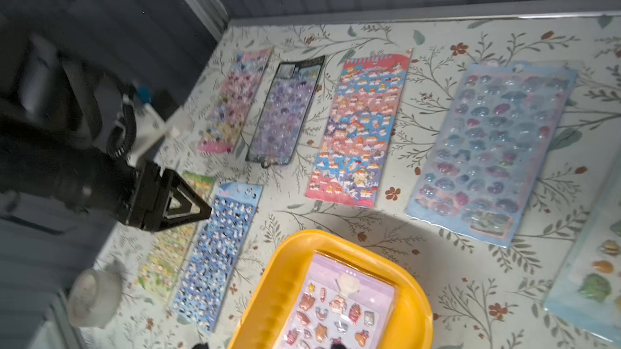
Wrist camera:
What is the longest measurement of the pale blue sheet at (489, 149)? I'd put the pale blue sheet at (489, 149) at 19.5 cm.
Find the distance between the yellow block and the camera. I can't see the yellow block here.
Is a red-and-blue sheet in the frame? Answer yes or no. yes
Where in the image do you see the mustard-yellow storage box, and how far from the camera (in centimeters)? (413, 324), 25.5 cm
